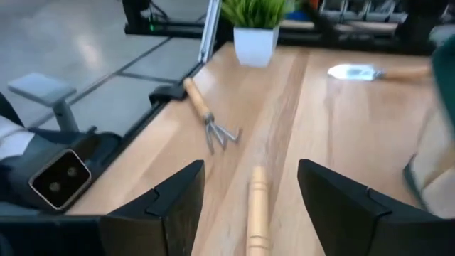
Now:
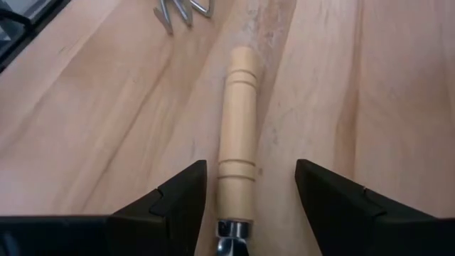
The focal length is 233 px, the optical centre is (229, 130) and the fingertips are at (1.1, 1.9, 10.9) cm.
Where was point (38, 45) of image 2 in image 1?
[127, 153]
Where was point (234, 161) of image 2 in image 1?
[256, 236]
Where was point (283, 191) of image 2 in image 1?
out of view
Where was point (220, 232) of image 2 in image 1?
out of view
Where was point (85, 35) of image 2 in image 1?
[157, 149]
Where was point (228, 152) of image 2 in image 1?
[253, 231]
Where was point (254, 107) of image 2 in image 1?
[267, 205]
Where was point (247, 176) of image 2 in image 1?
[265, 246]
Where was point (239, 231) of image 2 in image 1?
out of view
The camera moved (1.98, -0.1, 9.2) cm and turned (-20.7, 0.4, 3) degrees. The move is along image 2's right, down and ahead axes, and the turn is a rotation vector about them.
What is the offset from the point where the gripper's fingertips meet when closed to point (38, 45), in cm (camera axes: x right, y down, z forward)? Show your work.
In image 1: (127, 153)
Lens distortion: small
Corrected for the turn = (127, 153) rotated by (20.7, -0.4, -3) degrees = (121, 73)
Parallax in x = 121 - 38 = 83 px
Pixels from centre = 121 - 229 = -108 px
Depth = (focal length * move right - pixels from centre * move ahead) / parallax = (233 * 1.98 - (-108) * 9.2) / 83 = (461.34 - (-993.6)) / 83 = 1454.94 / 83 = 17.5 cm
Right of the camera ~ -14.5 cm
Down from the camera ~ -6.5 cm
Offset = (right, down, depth) - fingertips = (-14.5, -6.5, 17.5) - (1.1, 1.9, 10.9) = (-15.6, -8.4, 6.6) cm
Between the fingers? no
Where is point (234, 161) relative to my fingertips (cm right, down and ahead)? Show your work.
In image 1: (256, 236)
Lens distortion: small
Corrected for the turn = (256, 236) rotated by (20.7, -0.4, -3) degrees = (255, 144)
Parallax in x = 255 - 234 = 21 px
Pixels from centre = 255 - 229 = 26 px
Depth = (focal length * move right - pixels from centre * move ahead) / parallax = (233 * 1.98 - 26 * 9.2) / 21 = (461.34 - 239.2) / 21 = 222.14 / 21 = 10.6 cm
Right of the camera = (x - centre x) * depth / focal length = (234 - 229) * 10.6 / 233 = 0.2 cm
Down from the camera = (y - centre y) * depth / focal length = (161 - 130) * 10.6 / 233 = 1.4 cm
Offset = (right, down, depth) - fingertips = (0.2, 1.4, 10.6) - (1.1, 1.9, 10.9) = (-0.9, -0.5, -0.3) cm
Between the fingers? yes
